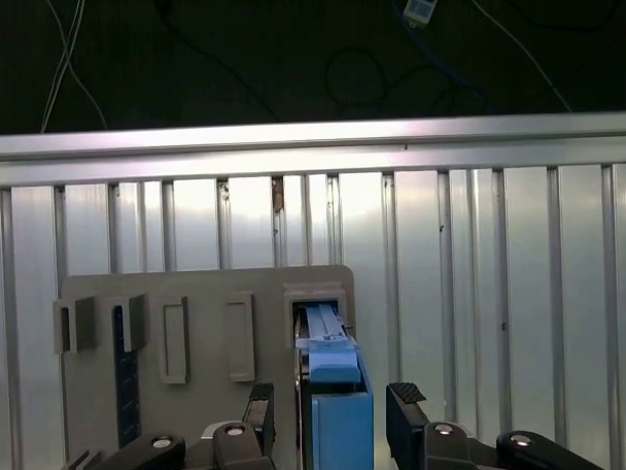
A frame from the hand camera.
Work out how far point (508, 427) is from the camera's viewpoint. Roughly is fine.
Answer: 29 cm
If I'm looking through this camera, how far away is the disk @ (340, 429)? Roughly is fine.
Answer: 13 cm
Depth reading at point (62, 42)? Roughly is fine.
Answer: 112 cm
